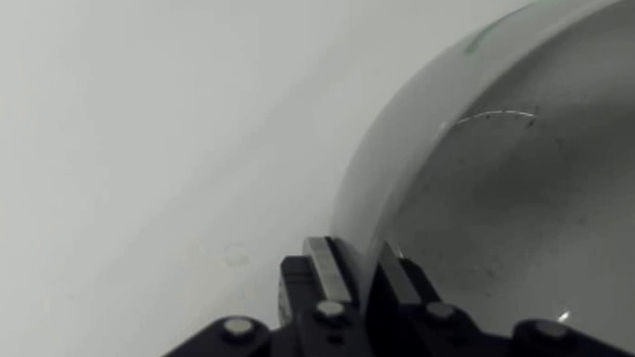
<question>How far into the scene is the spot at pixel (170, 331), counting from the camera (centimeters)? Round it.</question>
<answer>35 cm</answer>
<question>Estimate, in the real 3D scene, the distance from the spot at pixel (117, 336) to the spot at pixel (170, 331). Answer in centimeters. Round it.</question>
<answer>3 cm</answer>
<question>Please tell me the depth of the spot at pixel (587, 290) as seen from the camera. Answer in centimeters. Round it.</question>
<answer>24 cm</answer>
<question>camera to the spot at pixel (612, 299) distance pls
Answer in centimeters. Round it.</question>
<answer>23 cm</answer>
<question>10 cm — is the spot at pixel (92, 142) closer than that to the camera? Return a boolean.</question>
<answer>false</answer>
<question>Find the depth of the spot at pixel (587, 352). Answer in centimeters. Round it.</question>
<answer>12 cm</answer>
